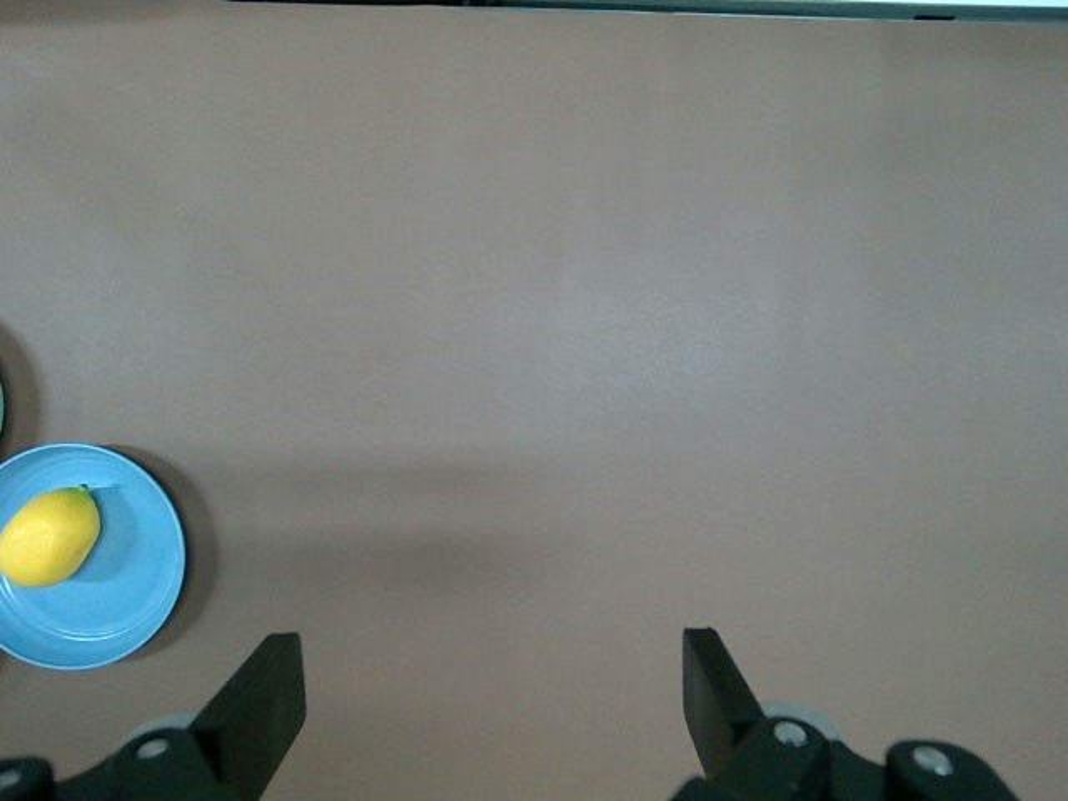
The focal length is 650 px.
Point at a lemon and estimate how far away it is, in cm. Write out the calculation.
Position in the image: (50, 534)
Endpoints: (50, 491), (50, 584)
Size in pixels = 584 - 491 = 93 px
True size ≈ 7.8 cm
Depth = focal length * true size / size in pixels = 650 * 7.8 / 93 = 54.5 cm
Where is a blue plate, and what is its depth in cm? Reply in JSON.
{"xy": [87, 621], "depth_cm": 56.7}
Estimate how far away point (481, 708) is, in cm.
57.8
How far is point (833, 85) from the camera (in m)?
0.57
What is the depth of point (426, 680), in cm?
57.8
